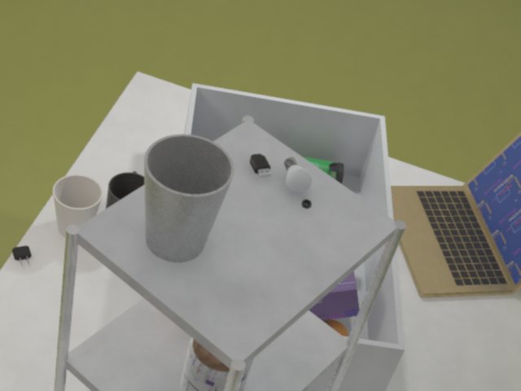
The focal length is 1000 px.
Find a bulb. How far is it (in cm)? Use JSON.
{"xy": [296, 176], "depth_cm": 109.5}
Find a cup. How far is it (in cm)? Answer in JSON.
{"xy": [179, 213], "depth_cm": 94.4}
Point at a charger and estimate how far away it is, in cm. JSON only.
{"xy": [22, 253], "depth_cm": 182.2}
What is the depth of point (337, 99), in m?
3.370
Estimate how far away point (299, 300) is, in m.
1.002
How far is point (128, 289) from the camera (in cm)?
182.9
